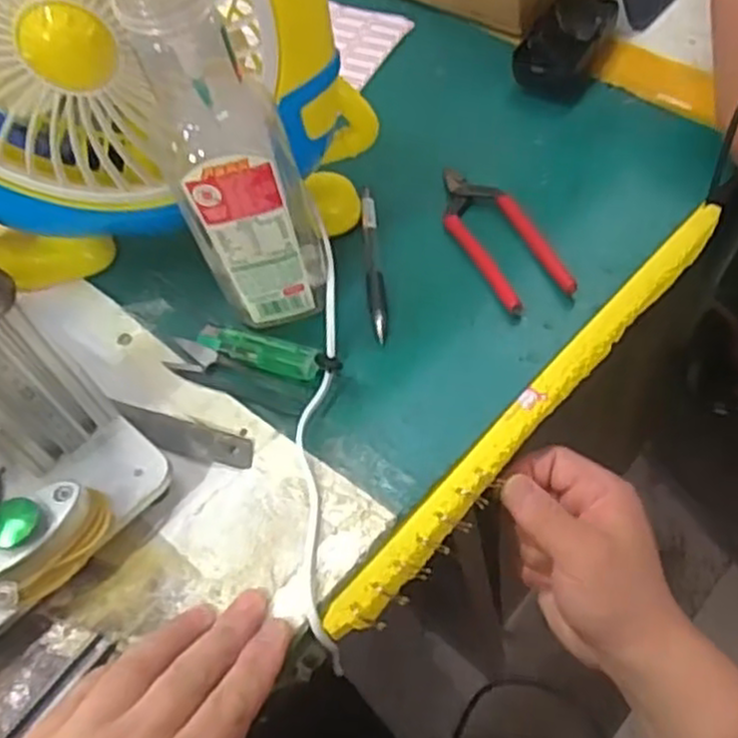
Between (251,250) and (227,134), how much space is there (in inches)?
2.35

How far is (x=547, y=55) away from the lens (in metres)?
0.552

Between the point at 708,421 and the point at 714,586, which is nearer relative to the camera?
the point at 714,586

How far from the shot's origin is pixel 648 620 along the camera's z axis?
0.360m

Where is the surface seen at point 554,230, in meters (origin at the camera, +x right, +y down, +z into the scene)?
(0.118, -0.087, 0.471)

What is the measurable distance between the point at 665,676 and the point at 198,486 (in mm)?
256

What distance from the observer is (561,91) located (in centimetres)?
55.9

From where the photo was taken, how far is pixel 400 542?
36.6cm

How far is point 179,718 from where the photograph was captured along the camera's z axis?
12.04 inches

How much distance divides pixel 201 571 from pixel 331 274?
0.601ft

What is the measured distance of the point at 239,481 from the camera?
1.328 feet

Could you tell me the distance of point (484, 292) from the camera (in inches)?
17.67

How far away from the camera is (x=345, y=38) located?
63.5cm

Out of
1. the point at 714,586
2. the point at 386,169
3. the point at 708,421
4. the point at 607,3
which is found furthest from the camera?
the point at 708,421

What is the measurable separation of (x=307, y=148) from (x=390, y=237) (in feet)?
0.244

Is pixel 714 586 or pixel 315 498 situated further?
pixel 714 586

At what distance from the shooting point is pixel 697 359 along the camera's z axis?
1146mm

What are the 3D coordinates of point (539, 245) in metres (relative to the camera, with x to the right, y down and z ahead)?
(0.104, -0.075, 0.455)

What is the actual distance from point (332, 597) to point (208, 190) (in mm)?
203

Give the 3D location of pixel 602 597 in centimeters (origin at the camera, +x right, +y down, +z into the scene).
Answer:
(11.7, 11.4, 36.4)

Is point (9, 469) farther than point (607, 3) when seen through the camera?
No

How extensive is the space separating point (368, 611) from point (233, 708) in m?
0.072

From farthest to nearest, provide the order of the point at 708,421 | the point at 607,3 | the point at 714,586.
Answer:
the point at 708,421 → the point at 714,586 → the point at 607,3
